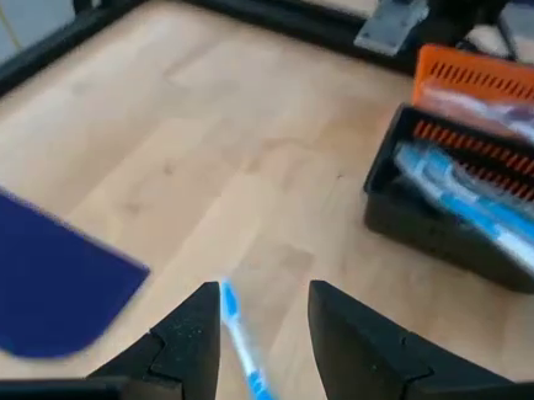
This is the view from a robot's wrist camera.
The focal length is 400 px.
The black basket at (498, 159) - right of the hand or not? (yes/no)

Yes

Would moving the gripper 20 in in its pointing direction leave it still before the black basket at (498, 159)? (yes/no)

No

